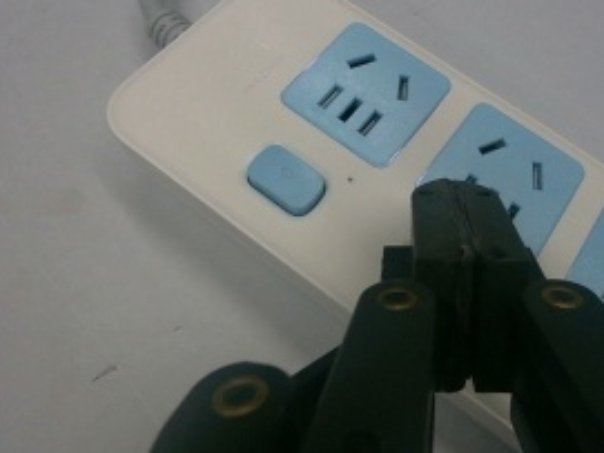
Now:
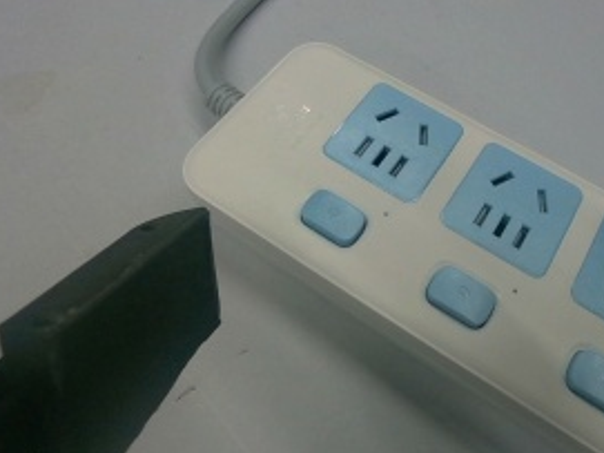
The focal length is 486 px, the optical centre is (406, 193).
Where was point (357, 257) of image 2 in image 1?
[311, 230]
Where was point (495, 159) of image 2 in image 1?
[486, 123]
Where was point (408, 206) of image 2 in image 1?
[378, 172]
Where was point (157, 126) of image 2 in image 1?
[93, 56]
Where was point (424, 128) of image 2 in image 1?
[405, 80]
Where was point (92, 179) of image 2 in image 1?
[9, 114]
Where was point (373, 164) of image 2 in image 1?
[340, 118]
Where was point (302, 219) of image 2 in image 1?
[248, 180]
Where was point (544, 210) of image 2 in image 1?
[539, 187]
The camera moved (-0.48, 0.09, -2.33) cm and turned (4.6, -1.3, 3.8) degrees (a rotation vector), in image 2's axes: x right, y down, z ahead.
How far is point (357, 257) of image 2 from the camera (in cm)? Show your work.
Match in image 1: (311, 230)
Lens distortion: small
Without the rotation = (311, 230) rotated by (-4.6, 1.3, -3.8) degrees = (325, 275)
Disparity in x = 325 − 357 = -32 px
Pixels from centre = 325 − 406 = -81 px
Depth = (focal length × move right − pixels from centre × move ahead) ÷ disparity = (486 × (-0.48) − (-81) × (-2.33)) ÷ (-32) = (-233.28 − 188.73) ÷ (-32) = -422.01 ÷ (-32) = 13.2 cm
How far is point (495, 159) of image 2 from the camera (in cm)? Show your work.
Match in image 1: (486, 123)
Lens distortion: small
Without the rotation = (486, 123) rotated by (-4.6, 1.3, -3.8) degrees = (493, 157)
Disparity in x = 493 − 495 = -2 px, too small to triangulate
Depth by eye ≈ 15.2 cm
